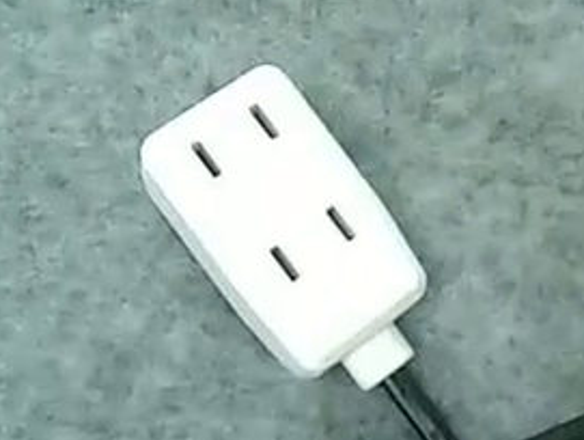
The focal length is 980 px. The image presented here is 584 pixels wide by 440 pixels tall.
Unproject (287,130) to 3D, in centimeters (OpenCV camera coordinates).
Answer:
(-0.1, -1.3, 14.1)

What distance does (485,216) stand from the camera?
15.7 centimetres

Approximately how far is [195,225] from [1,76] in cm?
4.3

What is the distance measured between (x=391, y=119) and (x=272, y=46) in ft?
0.074

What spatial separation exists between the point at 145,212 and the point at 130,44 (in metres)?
0.028

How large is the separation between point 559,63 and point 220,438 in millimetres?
84

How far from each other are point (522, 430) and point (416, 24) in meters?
0.069

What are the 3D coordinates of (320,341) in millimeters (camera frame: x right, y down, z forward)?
(4, 17, 136)

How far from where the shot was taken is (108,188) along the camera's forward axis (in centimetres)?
15.3

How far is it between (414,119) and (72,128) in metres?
0.054

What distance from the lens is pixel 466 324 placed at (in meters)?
0.151

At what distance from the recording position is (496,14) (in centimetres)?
16.8

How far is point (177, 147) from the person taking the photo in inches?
5.46

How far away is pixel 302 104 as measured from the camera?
0.142 m

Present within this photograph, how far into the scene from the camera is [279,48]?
16.3 centimetres

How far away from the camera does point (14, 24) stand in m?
0.159

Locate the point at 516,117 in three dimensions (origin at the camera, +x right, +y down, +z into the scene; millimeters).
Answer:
(37, -17, 163)

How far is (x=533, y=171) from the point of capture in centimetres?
16.0
